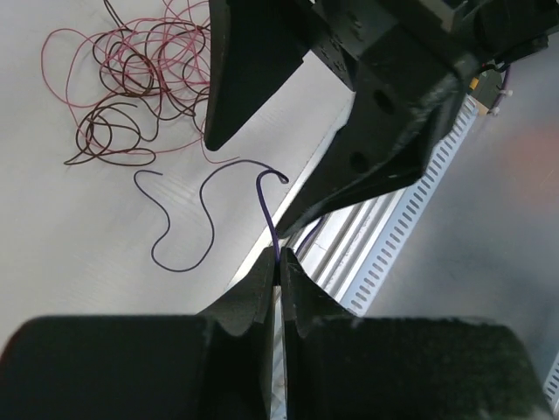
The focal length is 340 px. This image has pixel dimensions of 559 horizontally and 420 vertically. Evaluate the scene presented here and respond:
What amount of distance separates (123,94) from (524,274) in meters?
0.603

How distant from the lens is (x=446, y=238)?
46.6 cm

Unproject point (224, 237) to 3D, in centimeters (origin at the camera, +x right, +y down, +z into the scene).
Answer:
(-5.2, 2.1, 37.7)

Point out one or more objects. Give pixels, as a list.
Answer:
- single purple cable [205,206]

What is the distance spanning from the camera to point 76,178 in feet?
1.103

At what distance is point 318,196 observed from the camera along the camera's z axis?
140 mm

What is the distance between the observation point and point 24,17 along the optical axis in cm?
32.3

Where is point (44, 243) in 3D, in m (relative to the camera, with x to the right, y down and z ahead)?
(-0.218, 0.024, 0.329)

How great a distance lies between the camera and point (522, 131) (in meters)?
0.501

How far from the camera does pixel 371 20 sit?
0.094 meters

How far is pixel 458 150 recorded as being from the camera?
46.7 cm

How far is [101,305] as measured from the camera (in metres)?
0.344

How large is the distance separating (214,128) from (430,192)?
368 mm

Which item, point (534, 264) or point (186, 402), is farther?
point (534, 264)

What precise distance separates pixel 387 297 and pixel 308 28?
0.365 metres

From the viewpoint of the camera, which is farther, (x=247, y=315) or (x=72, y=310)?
(x=72, y=310)

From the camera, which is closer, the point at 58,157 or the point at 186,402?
the point at 186,402
